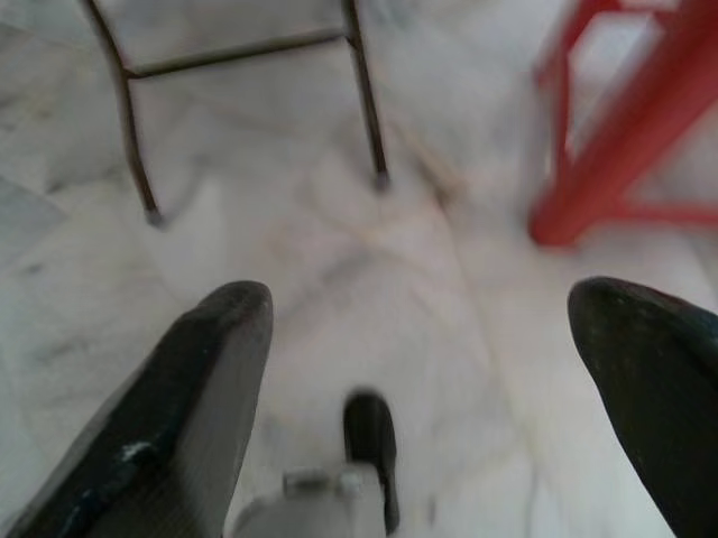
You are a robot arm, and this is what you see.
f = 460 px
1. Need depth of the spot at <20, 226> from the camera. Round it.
It's about 89cm away.
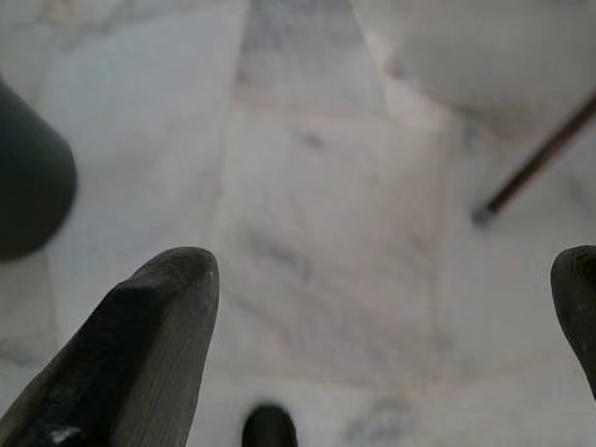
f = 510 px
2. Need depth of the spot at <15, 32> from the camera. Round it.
It's about 88cm away.
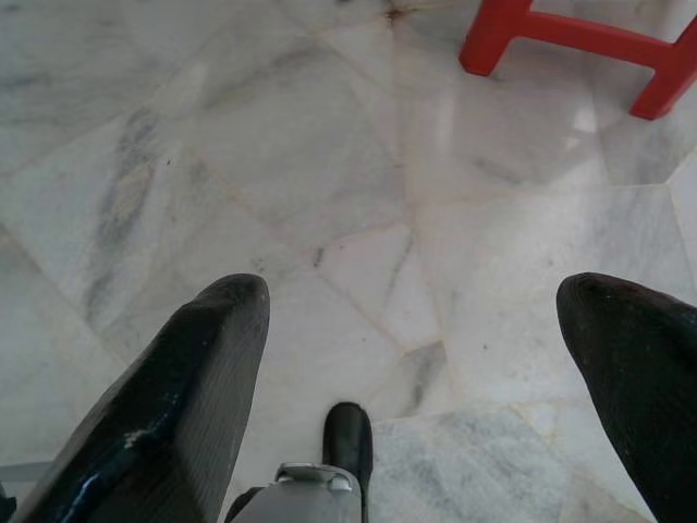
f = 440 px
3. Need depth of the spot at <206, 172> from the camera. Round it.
It's about 78cm away.
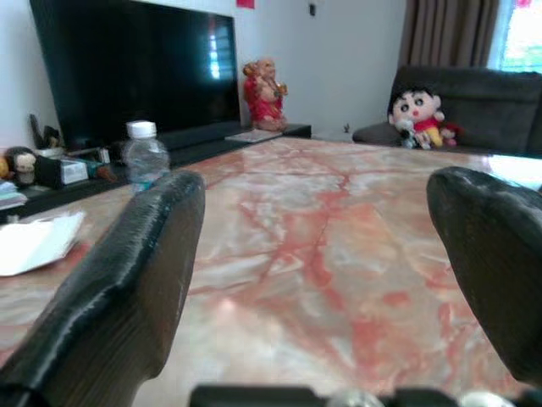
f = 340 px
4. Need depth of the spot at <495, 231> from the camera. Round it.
It's about 7cm away.
